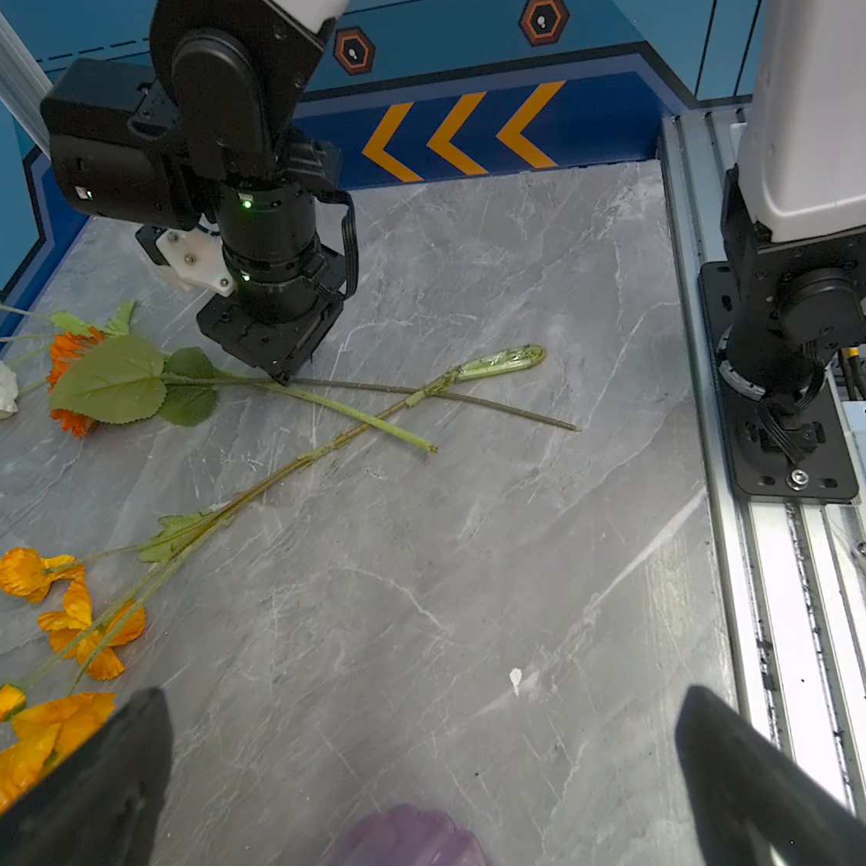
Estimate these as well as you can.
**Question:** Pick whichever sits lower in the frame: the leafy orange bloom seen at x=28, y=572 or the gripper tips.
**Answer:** In the frame, the gripper tips appear lower than the leafy orange bloom seen at x=28, y=572.

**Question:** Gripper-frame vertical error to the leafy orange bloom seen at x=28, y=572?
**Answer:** The up/down offset of the leafy orange bloom seen at x=28, y=572 from the tool axis, in the gripper's own frame, is 18.1 centimeters down.

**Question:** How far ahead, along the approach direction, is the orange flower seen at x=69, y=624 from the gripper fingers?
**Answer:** Counting only the direction the gripper points, the orange flower seen at x=69, y=624 is ahead of the jaw tips by 21.2 centimeters.

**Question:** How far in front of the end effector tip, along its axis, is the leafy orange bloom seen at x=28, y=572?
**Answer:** Depth-wise, along the approach, the leafy orange bloom seen at x=28, y=572 lies in front of the fingers by 24.0 centimeters.

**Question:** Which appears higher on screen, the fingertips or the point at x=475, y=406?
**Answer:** The point at x=475, y=406 is higher in the image.

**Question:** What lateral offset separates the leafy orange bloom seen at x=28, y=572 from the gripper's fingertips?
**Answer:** The side offset from the fingertips to the leafy orange bloom seen at x=28, y=572 works out to 29.1 centimeters to the left.

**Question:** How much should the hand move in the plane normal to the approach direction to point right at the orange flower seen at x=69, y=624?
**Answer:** To line the gripper up with the orange flower seen at x=69, y=624 in its own frame, it should move 24.9 centimeters to the left and 20.0 centimeters down.

